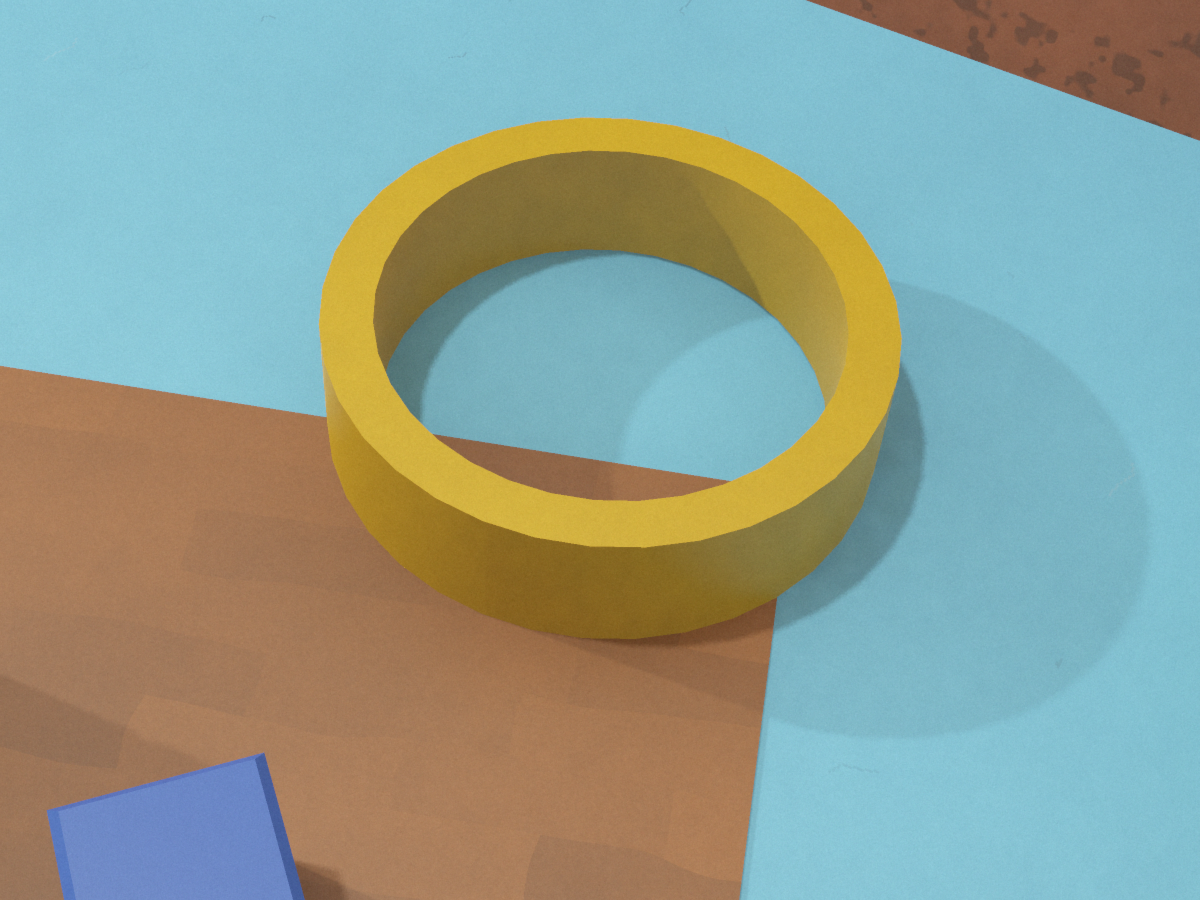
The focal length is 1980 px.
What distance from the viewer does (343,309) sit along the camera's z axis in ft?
1.029

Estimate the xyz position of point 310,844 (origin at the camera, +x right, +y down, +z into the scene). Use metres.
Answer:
(-0.041, 0.056, 0.281)

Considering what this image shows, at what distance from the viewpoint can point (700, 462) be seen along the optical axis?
0.329m

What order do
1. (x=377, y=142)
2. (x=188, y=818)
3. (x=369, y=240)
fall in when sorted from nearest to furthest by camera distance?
(x=188, y=818), (x=369, y=240), (x=377, y=142)

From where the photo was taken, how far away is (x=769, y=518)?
0.292m

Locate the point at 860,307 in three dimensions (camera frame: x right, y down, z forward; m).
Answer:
(0.042, -0.023, 0.320)

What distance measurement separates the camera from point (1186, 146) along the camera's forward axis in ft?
1.266

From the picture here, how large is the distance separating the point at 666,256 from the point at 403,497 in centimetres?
8.4

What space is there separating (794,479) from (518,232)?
8.2cm

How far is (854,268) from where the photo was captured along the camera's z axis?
0.325 meters

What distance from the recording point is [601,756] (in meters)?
0.292

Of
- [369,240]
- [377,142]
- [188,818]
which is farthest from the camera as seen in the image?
[377,142]

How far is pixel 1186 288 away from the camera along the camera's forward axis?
36.1 cm

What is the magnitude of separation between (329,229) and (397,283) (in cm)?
3.5

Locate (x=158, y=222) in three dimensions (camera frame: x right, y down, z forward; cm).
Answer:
(-8.0, -4.1, 35.8)

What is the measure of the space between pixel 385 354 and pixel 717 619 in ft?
0.243

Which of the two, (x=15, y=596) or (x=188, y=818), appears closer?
(x=188, y=818)

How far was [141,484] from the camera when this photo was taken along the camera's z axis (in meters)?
0.320

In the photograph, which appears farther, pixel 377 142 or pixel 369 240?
pixel 377 142

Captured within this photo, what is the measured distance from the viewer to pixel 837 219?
13.08 inches

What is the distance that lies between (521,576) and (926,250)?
0.372 ft

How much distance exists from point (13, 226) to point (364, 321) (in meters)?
0.083

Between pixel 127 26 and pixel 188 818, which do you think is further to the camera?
pixel 127 26
